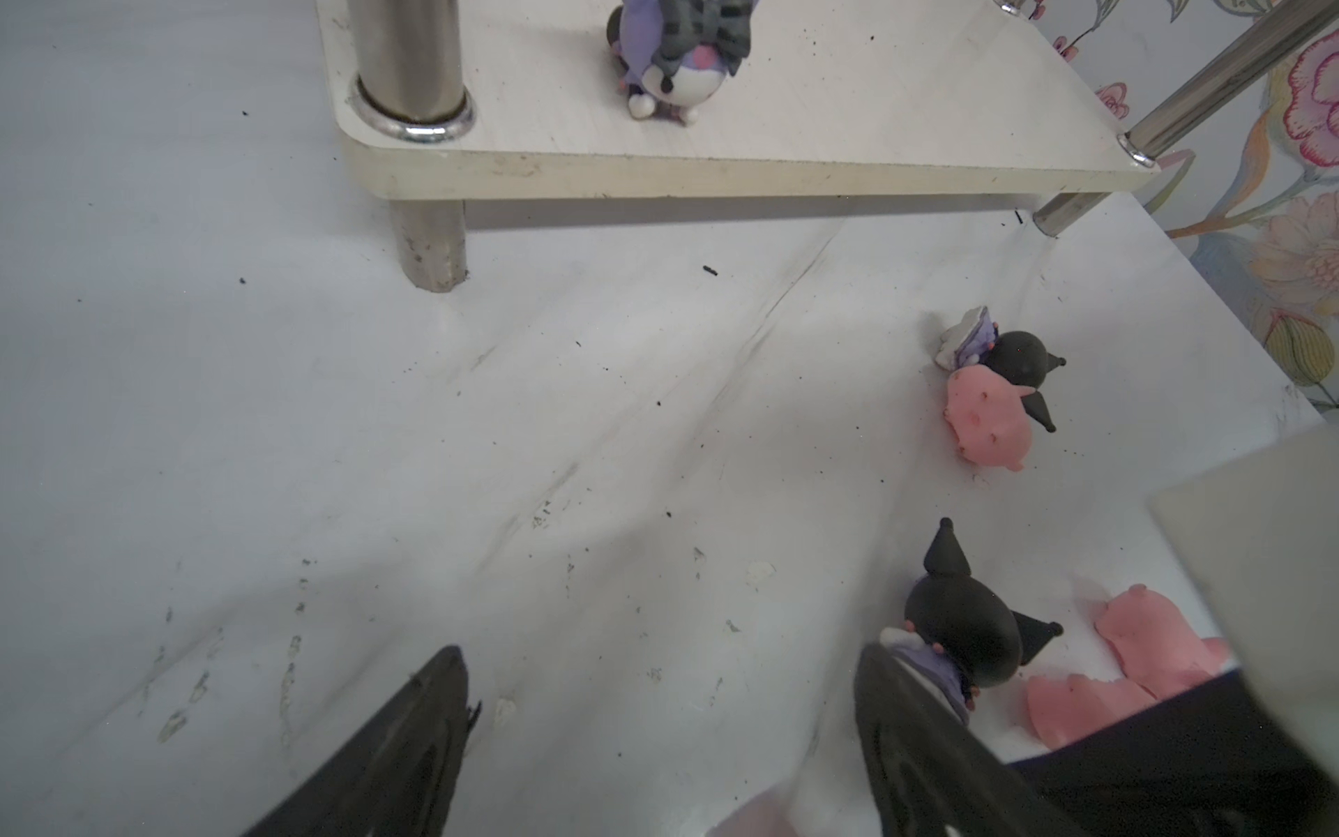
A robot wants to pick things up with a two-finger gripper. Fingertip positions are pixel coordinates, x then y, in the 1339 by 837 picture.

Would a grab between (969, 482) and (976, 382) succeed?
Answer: No

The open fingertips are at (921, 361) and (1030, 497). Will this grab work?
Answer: Yes

